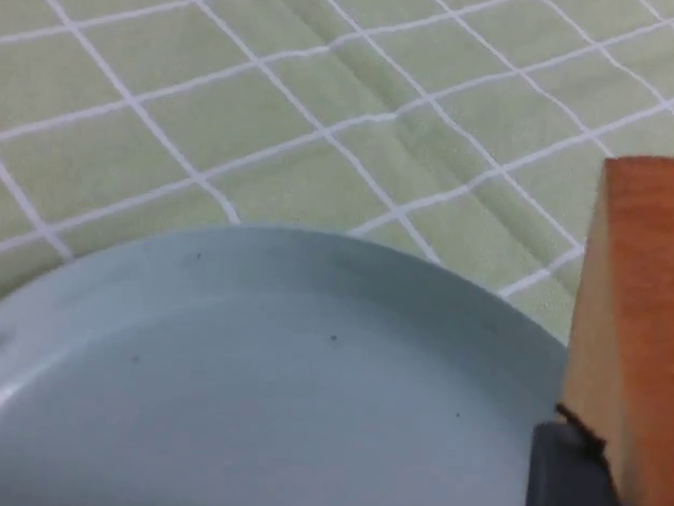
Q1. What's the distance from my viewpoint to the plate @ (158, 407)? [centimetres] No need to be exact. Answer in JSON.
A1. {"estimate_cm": 23}

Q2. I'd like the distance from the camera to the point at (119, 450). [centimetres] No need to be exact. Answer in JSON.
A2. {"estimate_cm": 22}

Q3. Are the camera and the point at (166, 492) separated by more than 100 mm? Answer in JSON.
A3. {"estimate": true}

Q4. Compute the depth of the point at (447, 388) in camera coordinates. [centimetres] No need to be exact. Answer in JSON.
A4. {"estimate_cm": 25}

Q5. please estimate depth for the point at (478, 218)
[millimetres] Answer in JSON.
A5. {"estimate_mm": 301}

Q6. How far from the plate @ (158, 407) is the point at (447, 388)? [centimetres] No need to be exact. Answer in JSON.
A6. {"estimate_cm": 7}

